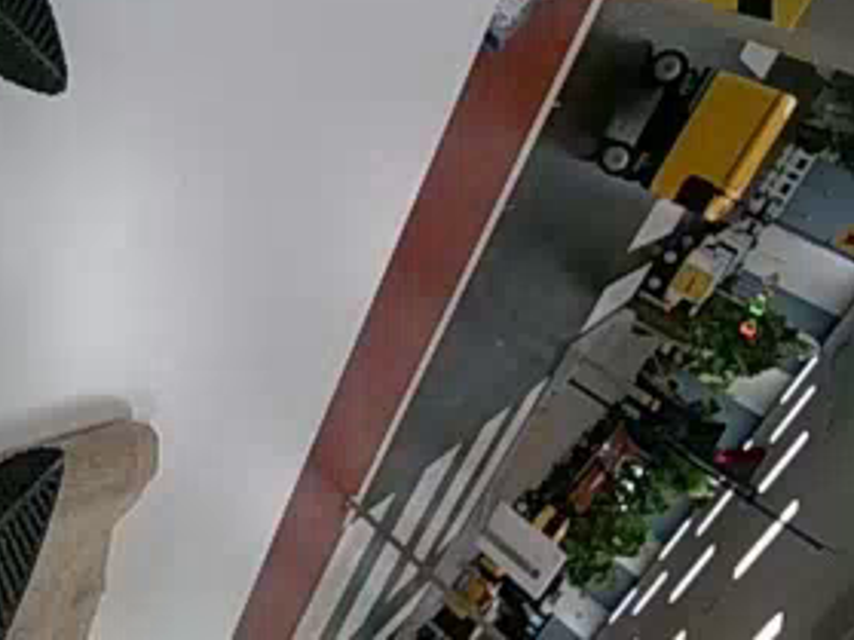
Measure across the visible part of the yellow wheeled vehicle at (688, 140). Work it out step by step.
Actual size: about 69.6 cm
Opposite edges: (662, 197), (721, 72)
Size in the image = sqrt((721 - 662)^2 + (197 - 72)^2) = 138 px
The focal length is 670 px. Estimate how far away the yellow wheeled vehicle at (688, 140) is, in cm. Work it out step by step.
Depth = focal length * actual size / size in the image = 670 * 69.6 / 138 = 337.9 cm
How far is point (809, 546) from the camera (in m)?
6.05
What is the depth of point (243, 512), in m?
0.62
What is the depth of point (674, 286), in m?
7.58
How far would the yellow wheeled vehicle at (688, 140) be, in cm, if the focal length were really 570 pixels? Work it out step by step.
Depth = focal length * actual size / size in the image = 570 * 69.6 / 138 = 287.5 cm
